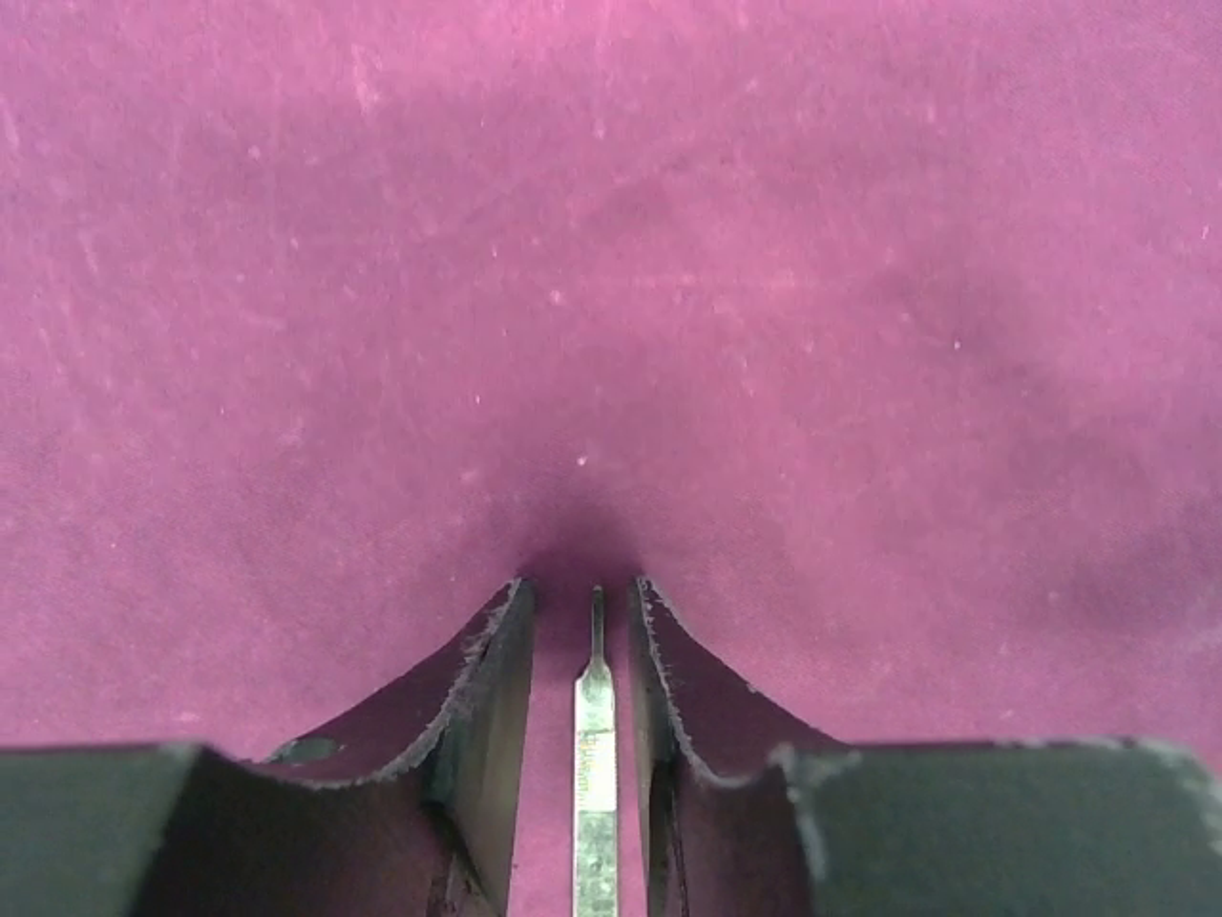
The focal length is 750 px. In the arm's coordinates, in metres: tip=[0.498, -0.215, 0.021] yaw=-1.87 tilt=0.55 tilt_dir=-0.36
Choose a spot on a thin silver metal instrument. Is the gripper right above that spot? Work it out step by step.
Thin silver metal instrument: pixel (596, 854)
Spot straight below the gripper: (582, 587)
Gap right in the picture: about 0.002 m
Gap up in the picture: about -0.065 m
Picture right, in the arm's axes = (cos(yaw), sin(yaw)) = (cos(-1.87), sin(-1.87)) = (-0.295, -0.956)
Picture up, in the arm's axes = (-sin(yaw), cos(yaw)) = (0.956, -0.295)
Move = gap right * picture right + gap up * picture up = 0.002 * (-0.295, -0.956) + (-0.065) * (0.956, -0.295) = (-0.063, 0.017) m
New position = tip + move = (0.498, -0.215) + (-0.063, 0.017) = (0.435, -0.198) m
Length of the move = sqrt((-0.063)^2 + 0.017^2) = 0.065 m
Lined up (within 0.02 m)? 0.065 >= 0.02, so no
